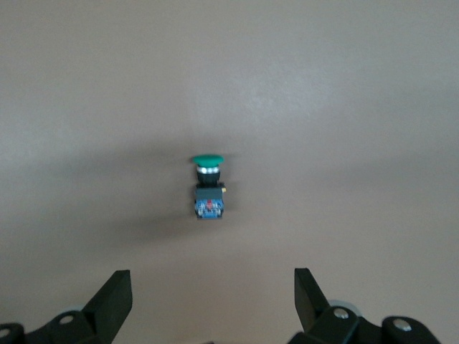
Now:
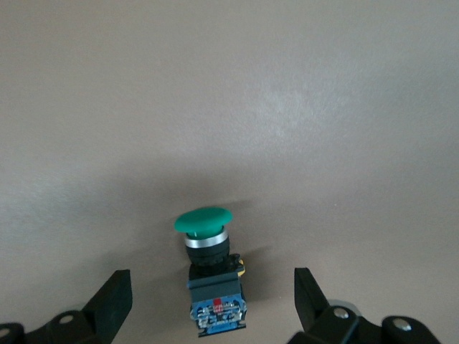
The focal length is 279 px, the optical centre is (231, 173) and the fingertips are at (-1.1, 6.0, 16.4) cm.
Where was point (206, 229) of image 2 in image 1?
[209, 164]
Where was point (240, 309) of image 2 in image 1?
[220, 208]
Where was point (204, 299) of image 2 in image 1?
[203, 199]
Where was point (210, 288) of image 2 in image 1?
[207, 193]
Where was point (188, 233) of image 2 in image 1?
[199, 164]
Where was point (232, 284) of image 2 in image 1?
[218, 194]
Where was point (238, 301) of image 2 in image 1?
[220, 203]
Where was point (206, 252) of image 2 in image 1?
[208, 175]
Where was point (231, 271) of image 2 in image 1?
[218, 188]
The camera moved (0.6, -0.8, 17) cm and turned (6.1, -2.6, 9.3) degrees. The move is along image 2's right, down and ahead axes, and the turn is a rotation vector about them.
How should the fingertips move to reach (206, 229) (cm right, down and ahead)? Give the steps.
In image 1: (209, 164)
Lens distortion: small
With the camera's turn undone = (209, 164) rotated by (-6.1, 2.6, -9.3) degrees = (223, 196)
Parallax in y = 196 - 229 = -33 px
Pixels from centre = 196 - 173 = 23 px
Depth = (focal length · move down - pixels from centre · move ahead) / parallax = (279 · (-0.8) - 23 · 17) / (-33) = (-223.2 - 391) / (-33) = -614.2 / (-33) = 18.6 cm
Right of the camera = (x - centre x) · depth / focal length = (206 - 231) · 18.6 / 279 = -1.7 cm
Down from the camera = (y - centre y) · depth / focal length = (229 - 173) · 18.6 / 279 = 3.7 cm
Offset = (right, down, depth) - fingertips = (-1.7, 3.7, 18.6) - (-1.1, 6.0, 16.4) = (-0.6, -2.3, 2.2) cm
Between the fingers? no
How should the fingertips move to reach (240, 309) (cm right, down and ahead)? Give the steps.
In image 1: (220, 208)
Lens distortion: small
With the camera's turn undone = (220, 208) rotated by (-6.1, 2.6, -9.3) degrees = (241, 239)
Parallax in y = 239 - 309 = -70 px
Pixels from centre = 239 - 173 = 66 px
Depth = (focal length · move down - pixels from centre · move ahead) / parallax = (279 · (-0.8) - 66 · 17) / (-70) = (-223.2 - 1122) / (-70) = -1345.2 / (-70) = 19.2 cm
Right of the camera ≈ 0.7 cm
Down from the camera ≈ 9.5 cm
Offset = (right, down, depth) - fingertips = (0.7, 9.5, 19.2) - (-1.1, 6.0, 16.4) = (1.8, 3.5, 2.8) cm
Between the fingers? no
